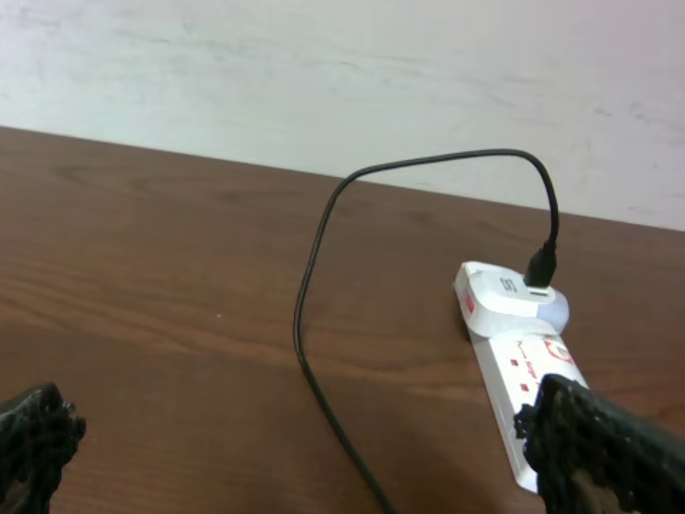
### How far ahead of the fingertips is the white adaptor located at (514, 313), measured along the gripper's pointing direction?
about 21.7 centimeters

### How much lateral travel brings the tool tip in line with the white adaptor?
right by 16.2 centimeters

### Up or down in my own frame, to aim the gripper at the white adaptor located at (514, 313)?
down

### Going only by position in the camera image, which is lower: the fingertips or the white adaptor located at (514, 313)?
the fingertips

